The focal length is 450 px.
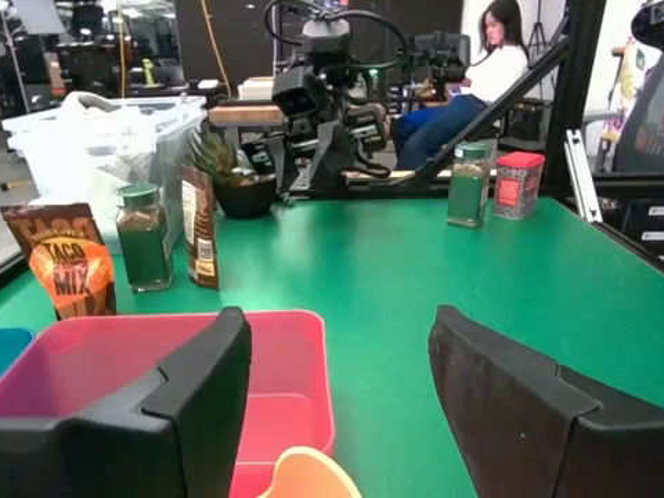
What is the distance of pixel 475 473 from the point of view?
8.6 centimetres

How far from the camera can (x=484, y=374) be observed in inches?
3.19

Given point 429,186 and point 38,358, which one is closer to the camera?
point 38,358

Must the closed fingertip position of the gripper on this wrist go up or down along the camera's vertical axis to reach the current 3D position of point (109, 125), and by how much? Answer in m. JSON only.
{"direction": "up", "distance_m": 0.158}

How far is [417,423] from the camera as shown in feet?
1.037

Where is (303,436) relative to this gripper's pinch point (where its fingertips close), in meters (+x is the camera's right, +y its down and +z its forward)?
(-0.020, 0.101, 0.177)

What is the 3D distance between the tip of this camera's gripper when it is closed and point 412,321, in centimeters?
33.0

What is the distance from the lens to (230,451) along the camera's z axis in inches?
3.21

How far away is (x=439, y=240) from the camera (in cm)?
58.5

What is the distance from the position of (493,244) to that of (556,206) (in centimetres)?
16.7

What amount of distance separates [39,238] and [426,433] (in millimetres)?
350

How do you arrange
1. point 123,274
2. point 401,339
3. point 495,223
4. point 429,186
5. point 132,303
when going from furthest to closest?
1. point 429,186
2. point 495,223
3. point 123,274
4. point 132,303
5. point 401,339

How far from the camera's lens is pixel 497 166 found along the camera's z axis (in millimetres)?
627

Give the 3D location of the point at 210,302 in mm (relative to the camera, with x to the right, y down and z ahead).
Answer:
(-125, 55, 453)

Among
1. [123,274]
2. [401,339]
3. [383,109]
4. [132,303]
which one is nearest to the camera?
[401,339]

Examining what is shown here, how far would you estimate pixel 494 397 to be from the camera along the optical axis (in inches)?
3.06

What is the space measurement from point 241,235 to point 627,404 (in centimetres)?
56.3

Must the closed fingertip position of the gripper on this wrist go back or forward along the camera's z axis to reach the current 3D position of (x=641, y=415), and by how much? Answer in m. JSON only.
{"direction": "back", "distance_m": 0.049}

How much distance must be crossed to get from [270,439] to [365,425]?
0.070m

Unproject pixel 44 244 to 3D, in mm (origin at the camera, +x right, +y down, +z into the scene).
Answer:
(-250, -4, 370)

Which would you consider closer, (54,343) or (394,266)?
(54,343)

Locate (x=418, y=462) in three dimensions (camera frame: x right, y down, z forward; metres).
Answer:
(0.054, 0.136, 0.287)

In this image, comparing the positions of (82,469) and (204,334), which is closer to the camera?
(82,469)

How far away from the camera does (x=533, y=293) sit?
1.543 feet

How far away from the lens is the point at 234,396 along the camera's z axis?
0.273ft

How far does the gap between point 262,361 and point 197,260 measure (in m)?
0.188
